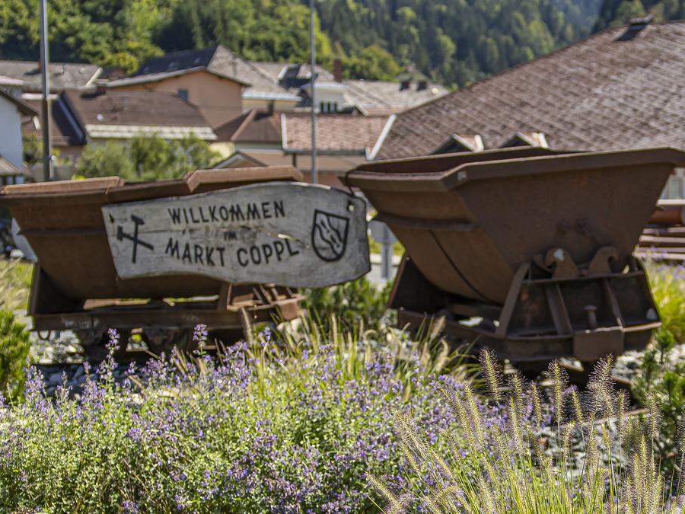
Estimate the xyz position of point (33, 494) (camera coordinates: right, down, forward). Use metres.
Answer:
(-1.34, 1.03, 4.26)

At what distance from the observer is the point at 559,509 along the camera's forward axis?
3.44 metres

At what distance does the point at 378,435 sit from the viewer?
4.60 metres

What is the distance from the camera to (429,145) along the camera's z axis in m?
32.4

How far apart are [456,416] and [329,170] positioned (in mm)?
44314

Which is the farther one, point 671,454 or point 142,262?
point 142,262

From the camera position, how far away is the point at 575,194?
710cm

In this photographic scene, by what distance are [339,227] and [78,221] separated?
217 centimetres

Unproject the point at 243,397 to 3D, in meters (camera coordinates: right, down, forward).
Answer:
(-0.49, 0.70, 4.88)

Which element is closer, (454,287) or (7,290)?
(454,287)

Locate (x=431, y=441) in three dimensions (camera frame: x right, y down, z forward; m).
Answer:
(0.41, 0.84, 4.46)

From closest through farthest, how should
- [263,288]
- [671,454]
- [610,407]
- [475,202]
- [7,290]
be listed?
1. [610,407]
2. [671,454]
3. [475,202]
4. [263,288]
5. [7,290]

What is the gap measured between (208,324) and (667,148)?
3.74m

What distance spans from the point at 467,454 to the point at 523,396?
0.37 meters

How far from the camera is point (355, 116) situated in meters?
52.9

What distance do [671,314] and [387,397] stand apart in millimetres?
5279

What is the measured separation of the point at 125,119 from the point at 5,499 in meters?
62.6

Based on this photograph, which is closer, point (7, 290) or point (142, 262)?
point (142, 262)

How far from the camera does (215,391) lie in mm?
4830

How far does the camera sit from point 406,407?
5105 millimetres

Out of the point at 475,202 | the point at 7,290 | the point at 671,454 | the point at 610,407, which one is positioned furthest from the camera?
the point at 7,290

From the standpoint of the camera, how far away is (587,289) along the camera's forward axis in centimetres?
740

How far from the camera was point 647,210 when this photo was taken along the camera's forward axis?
743 cm
